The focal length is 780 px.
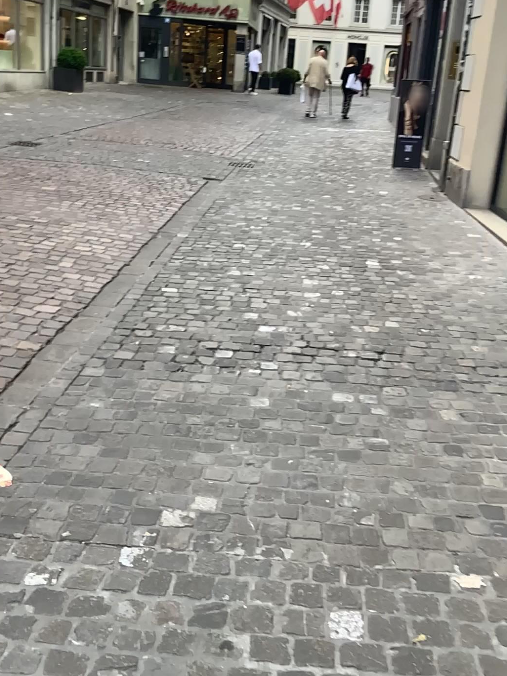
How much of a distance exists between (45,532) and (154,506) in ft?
1.15

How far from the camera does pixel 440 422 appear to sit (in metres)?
3.18

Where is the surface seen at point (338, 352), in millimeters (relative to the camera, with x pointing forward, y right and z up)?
(3884, 420, -74)

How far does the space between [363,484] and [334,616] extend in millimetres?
702

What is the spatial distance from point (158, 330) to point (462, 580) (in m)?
2.24

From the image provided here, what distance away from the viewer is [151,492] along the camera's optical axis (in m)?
2.59

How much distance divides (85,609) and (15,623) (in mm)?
170

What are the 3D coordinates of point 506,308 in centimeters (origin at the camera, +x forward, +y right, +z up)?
(481, 157, 18)

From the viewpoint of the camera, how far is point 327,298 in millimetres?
4736

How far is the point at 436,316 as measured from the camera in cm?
453

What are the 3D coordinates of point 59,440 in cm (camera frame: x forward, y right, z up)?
(289, -71, -38)

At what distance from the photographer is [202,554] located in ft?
7.48

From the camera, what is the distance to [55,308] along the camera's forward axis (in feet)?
13.8

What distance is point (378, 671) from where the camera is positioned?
1.87 metres

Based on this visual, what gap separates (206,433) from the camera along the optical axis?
9.89 ft

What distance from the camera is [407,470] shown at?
9.18 feet
